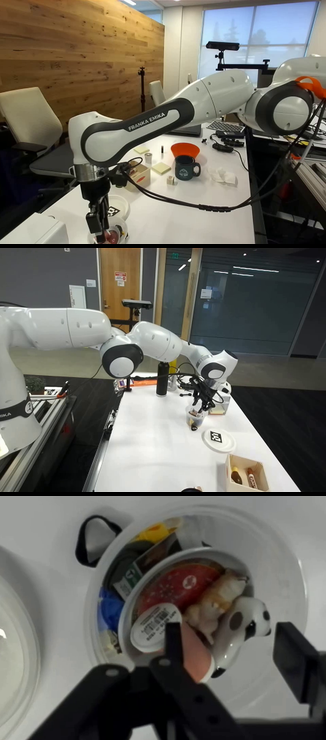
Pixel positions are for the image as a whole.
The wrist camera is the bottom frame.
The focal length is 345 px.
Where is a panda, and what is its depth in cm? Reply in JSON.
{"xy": [238, 631], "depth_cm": 18.2}
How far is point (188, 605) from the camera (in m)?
0.191
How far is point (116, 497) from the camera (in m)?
0.216
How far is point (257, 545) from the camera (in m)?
0.249
